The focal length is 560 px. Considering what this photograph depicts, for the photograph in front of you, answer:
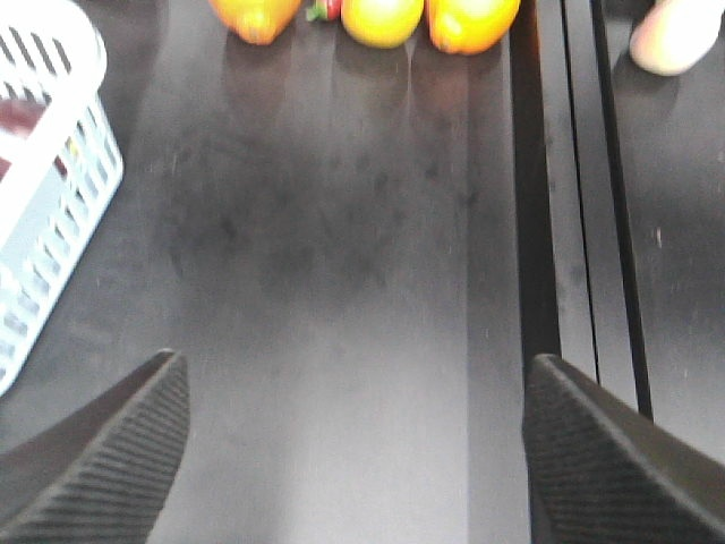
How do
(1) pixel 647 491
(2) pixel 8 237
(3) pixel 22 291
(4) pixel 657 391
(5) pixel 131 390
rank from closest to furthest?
(1) pixel 647 491
(5) pixel 131 390
(2) pixel 8 237
(3) pixel 22 291
(4) pixel 657 391

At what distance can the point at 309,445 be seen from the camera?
413mm

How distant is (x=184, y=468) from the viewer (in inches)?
15.67

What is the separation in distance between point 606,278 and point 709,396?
0.133 meters

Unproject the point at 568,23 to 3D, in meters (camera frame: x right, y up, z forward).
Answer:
(0.194, 0.218, 0.537)

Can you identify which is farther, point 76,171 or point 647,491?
point 76,171

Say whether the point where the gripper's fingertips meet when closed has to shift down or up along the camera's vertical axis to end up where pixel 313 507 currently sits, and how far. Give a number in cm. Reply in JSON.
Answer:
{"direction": "down", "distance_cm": 15.0}

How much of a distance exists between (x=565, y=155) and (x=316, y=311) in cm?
24.3

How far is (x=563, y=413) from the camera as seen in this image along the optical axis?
101 mm

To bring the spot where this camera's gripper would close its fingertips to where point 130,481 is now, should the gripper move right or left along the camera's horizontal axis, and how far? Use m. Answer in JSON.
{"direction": "left", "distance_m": 0.037}

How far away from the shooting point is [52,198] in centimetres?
37.8

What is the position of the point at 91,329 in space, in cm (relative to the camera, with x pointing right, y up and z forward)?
(-20.9, -5.9, 43.1)

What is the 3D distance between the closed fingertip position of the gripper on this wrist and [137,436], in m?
0.047

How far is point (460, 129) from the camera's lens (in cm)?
55.0

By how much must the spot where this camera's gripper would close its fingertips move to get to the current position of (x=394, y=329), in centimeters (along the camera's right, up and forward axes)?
(2.5, -3.3, 33.7)

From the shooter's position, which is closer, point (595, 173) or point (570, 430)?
point (570, 430)

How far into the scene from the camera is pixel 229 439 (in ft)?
1.343

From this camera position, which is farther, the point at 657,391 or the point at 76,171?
the point at 657,391

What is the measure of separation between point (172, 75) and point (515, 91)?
337 mm

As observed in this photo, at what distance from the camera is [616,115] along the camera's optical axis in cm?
57.9

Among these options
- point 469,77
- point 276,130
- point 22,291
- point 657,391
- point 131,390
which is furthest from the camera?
point 469,77

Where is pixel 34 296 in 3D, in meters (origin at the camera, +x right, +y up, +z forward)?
(-0.229, -0.031, 0.392)

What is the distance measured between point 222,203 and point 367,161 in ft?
0.453

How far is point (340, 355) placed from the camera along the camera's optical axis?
1.456 ft

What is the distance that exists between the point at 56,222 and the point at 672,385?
1.569 ft

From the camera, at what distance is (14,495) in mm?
65

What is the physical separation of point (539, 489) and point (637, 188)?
0.493m
